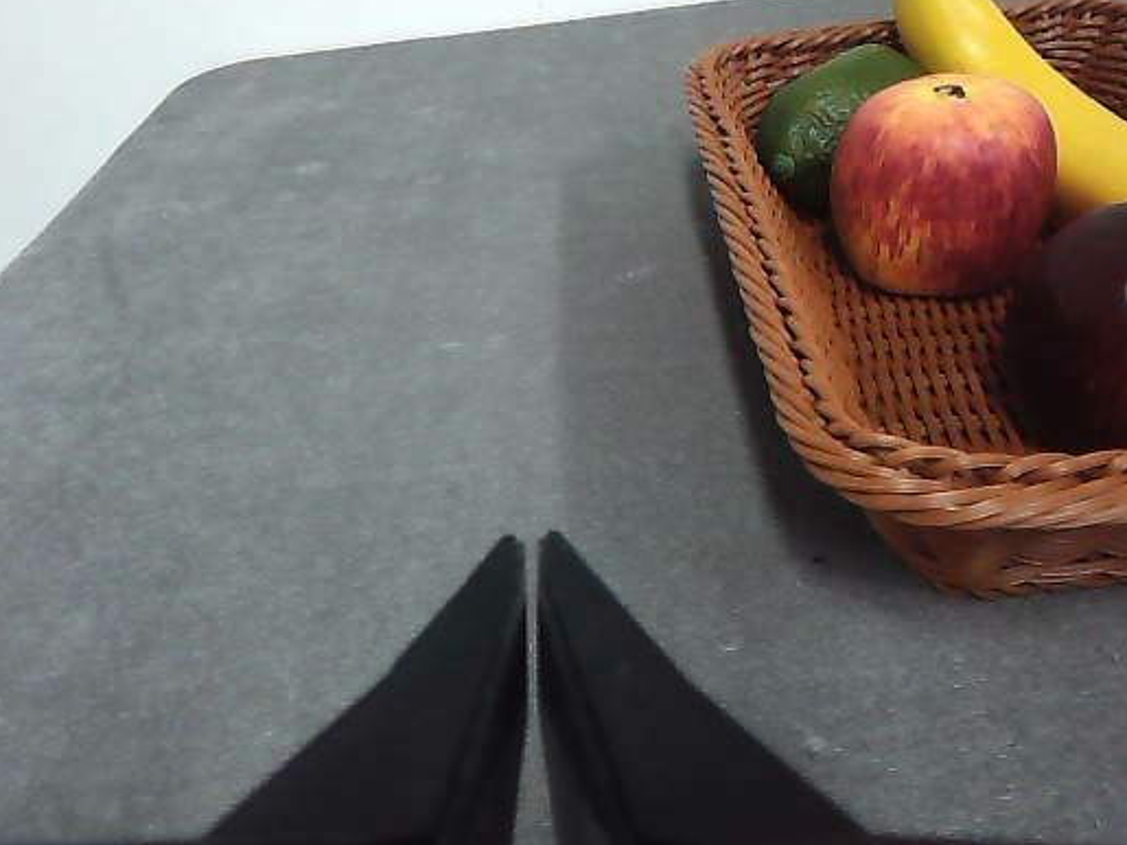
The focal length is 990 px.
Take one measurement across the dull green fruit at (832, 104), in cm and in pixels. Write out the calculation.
Physical size ~ 6.9 cm
Edge pixels: (781, 185), (871, 45)
Apparent size = sqrt((871 - 781)**2 + (185 - 45)**2) = 166 px
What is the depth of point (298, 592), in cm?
28.1
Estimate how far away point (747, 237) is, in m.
0.30
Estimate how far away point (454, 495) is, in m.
0.30
